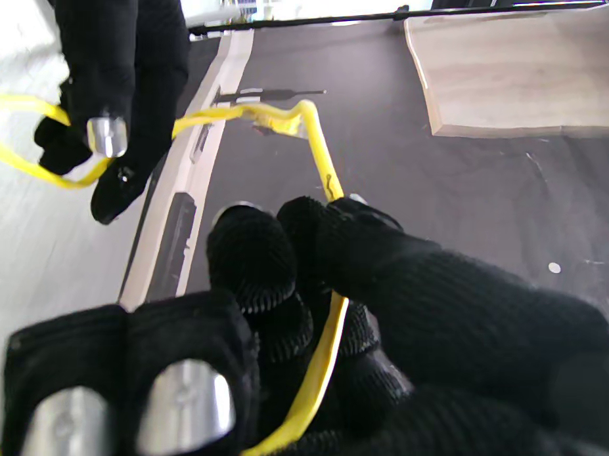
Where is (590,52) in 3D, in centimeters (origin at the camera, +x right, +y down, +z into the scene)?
(69.7, -43.0, 86.3)

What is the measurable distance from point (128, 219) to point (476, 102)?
0.734m

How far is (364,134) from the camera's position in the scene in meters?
0.737

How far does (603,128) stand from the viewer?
716 mm

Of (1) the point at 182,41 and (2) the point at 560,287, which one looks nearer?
(1) the point at 182,41

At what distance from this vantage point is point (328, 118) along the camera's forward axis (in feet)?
2.531

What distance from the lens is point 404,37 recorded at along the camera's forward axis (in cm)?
94.2

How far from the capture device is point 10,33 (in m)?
0.333

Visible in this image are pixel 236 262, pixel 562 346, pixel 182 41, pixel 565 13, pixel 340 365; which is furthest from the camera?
pixel 565 13

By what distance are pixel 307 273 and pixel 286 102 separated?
2.524 feet

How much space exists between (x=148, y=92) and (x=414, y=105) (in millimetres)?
699

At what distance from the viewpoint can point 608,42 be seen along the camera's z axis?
0.881 metres

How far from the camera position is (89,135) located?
5.85 inches

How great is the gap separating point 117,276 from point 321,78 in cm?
62.6

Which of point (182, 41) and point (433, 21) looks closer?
point (182, 41)

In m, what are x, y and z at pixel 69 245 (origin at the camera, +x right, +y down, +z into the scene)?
(-0.275, 0.021, 0.417)

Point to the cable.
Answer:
[324, 363]

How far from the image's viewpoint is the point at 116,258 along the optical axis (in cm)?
52.7
